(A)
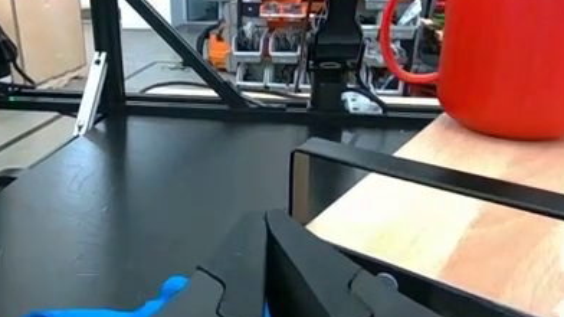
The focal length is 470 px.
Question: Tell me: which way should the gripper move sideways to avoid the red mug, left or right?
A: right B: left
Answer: B

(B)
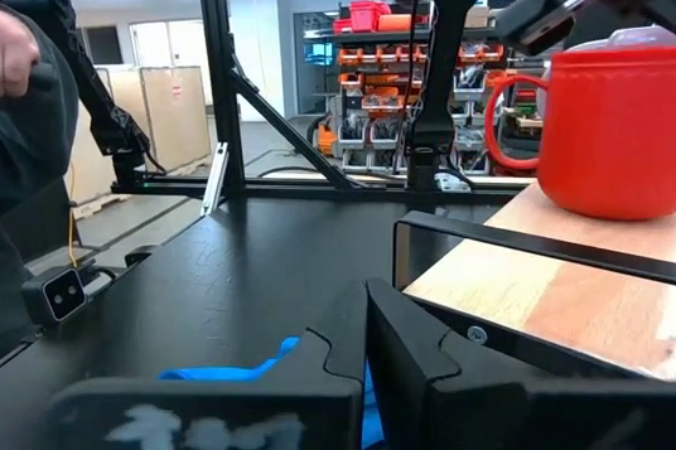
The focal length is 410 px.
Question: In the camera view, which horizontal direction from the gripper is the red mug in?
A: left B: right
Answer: B

